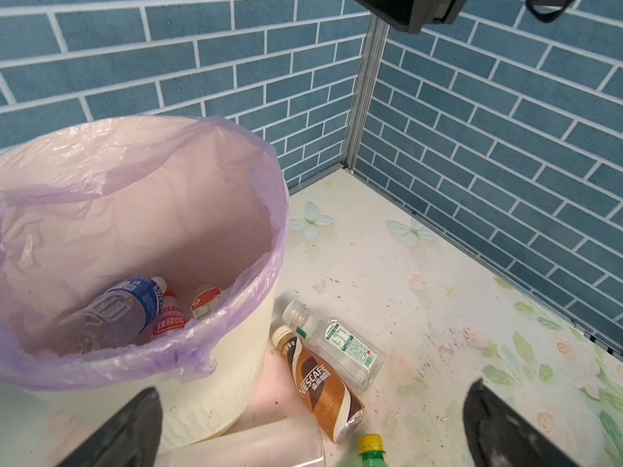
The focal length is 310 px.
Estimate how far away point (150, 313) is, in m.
0.394
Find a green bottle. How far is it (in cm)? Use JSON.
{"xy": [369, 442], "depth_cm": 38.3}
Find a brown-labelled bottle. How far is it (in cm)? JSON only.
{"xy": [336, 405], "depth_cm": 38.9}
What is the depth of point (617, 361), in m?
0.555
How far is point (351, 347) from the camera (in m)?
0.444
